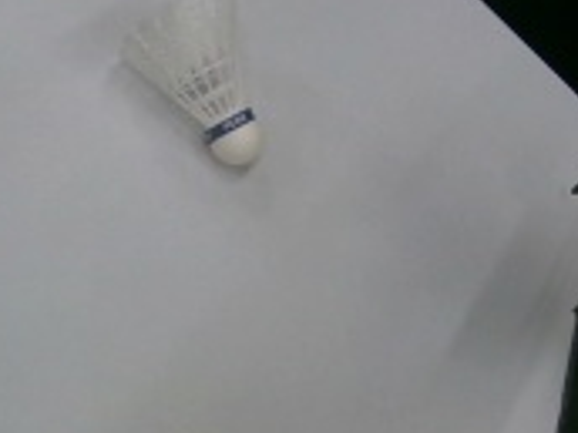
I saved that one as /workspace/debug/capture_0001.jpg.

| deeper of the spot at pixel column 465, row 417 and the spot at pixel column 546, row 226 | The spot at pixel column 546, row 226. |
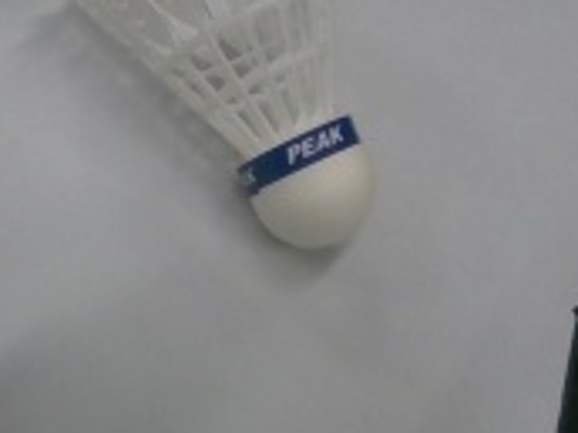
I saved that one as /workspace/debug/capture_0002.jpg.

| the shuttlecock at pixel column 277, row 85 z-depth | 15 centimetres. |
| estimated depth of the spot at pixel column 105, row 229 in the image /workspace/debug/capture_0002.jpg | 14 centimetres. |
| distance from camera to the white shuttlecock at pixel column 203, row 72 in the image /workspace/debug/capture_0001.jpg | 34 centimetres. |
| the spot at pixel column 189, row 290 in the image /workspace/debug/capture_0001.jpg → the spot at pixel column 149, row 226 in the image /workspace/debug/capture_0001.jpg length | 3 centimetres. |
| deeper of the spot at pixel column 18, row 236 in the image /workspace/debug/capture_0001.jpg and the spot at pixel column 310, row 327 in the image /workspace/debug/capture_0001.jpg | The spot at pixel column 310, row 327 in the image /workspace/debug/capture_0001.jpg. |
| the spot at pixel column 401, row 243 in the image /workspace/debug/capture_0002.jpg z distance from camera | 18 centimetres. |
